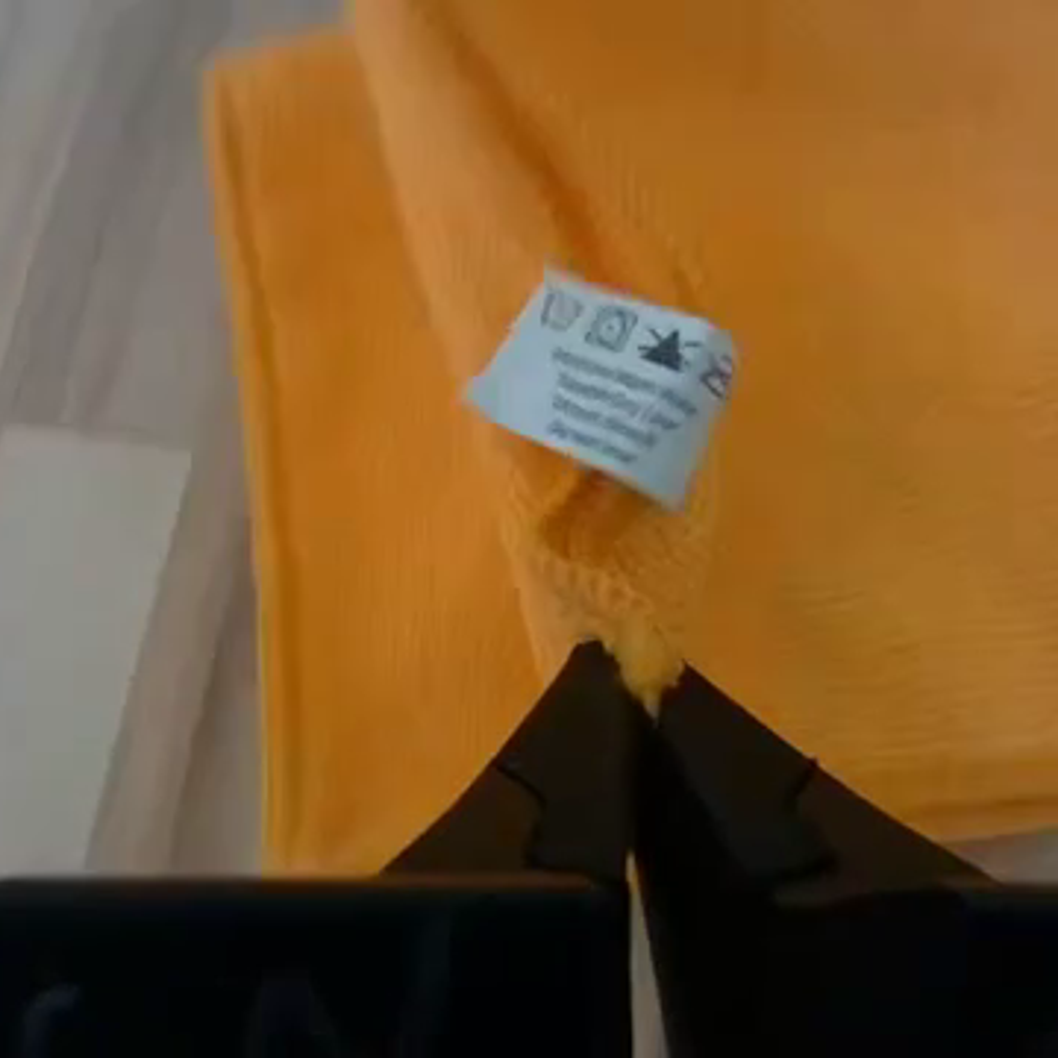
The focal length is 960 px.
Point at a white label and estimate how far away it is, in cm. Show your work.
Location: (606, 383)
Endpoints: (511, 327), (708, 425)
Size in the image = √((708 - 511)² + (425 - 327)²) = 220 px
Physical size ≈ 2.7 cm
Depth = focal length × physical size / size in the image = 960 × 2.7 / 220 = 11.8 cm
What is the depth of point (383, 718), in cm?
13.6
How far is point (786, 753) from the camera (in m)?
0.078
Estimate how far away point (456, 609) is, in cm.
13.8
